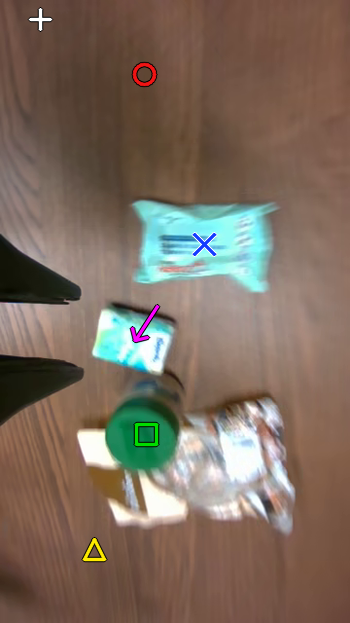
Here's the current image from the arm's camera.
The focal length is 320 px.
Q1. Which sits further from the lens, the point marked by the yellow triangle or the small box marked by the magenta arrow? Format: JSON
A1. {"estimate": "point marked by the yellow triangle"}

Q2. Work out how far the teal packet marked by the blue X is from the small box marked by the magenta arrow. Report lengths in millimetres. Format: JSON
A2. {"estimate_mm": 114}

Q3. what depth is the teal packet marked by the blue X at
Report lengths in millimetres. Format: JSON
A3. {"estimate_mm": 291}

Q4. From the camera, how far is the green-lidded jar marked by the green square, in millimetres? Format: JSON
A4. {"estimate_mm": 279}

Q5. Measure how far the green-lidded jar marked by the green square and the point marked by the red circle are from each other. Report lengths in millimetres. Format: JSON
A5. {"estimate_mm": 324}

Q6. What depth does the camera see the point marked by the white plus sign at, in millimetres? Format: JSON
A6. {"estimate_mm": 283}

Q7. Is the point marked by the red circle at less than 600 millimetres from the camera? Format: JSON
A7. {"estimate": true}

